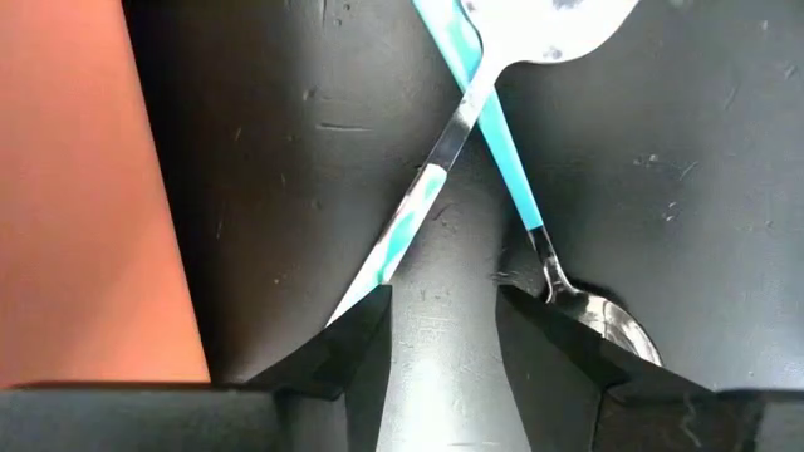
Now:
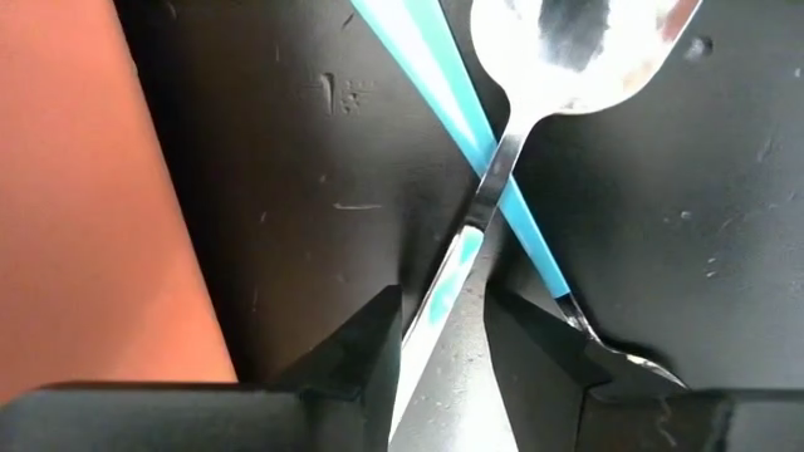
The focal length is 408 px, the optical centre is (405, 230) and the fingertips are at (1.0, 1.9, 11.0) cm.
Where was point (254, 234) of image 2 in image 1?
[226, 144]
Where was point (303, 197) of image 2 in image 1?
[283, 115]
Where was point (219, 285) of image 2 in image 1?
[185, 222]
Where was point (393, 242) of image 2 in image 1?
[371, 168]
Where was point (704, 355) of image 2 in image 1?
[658, 301]
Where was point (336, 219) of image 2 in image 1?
[315, 140]
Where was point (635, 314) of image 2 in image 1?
[599, 255]
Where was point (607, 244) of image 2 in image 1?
[581, 182]
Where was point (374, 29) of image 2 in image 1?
out of view
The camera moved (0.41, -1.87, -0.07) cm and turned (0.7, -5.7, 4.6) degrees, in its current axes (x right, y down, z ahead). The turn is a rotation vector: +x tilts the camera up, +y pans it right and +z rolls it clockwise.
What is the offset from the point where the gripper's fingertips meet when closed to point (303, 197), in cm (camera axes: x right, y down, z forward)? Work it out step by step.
Same point in image 1: (283, 115)
Lens distortion: small
Corrected for the turn = (283, 115) rotated by (-0.7, 5.7, -4.6) degrees = (318, 131)
Parallax in y = 131 - 197 = -66 px
Pixels from centre = 131 - 230 = -99 px
Depth = (focal length * move down - pixels from centre * move ahead) / parallax = (408 * (-1.87) - (-99) * (-0.07)) / (-66) = (-762.96 - 6.93) / (-66) = -769.89 / (-66) = 11.7 cm
Right of the camera = (x - centre x) * depth / focal length = (303 - 405) * 11.7 / 408 = -2.9 cm
Down from the camera = (y - centre y) * depth / focal length = (197 - 230) * 11.7 / 408 = -0.9 cm
From the fingertips = (right, down, depth) - fingertips = (-2.9, -0.9, 11.7) - (1.0, 1.9, 11.0) = (-3.9, -2.8, 0.7) cm
Between the fingers? no
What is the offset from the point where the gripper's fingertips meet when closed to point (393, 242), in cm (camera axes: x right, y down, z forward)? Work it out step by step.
Same point in image 1: (371, 168)
Lens distortion: small
Corrected for the turn = (371, 168) rotated by (-0.7, 5.7, -4.6) degrees = (407, 175)
Parallax in y = 175 - 242 = -67 px
Pixels from centre = 175 - 230 = -55 px
Depth = (focal length * move down - pixels from centre * move ahead) / parallax = (408 * (-1.87) - (-55) * (-0.07)) / (-67) = (-762.96 - 3.85) / (-67) = -766.81 / (-67) = 11.4 cm
Right of the camera = (x - centre x) * depth / focal length = (393 - 405) * 11.4 / 408 = -0.3 cm
Down from the camera = (y - centre y) * depth / focal length = (242 - 230) * 11.4 / 408 = 0.3 cm
From the fingertips = (right, down, depth) - fingertips = (-0.3, 0.3, 11.4) - (1.0, 1.9, 11.0) = (-1.3, -1.6, 0.4) cm
Between the fingers? maybe
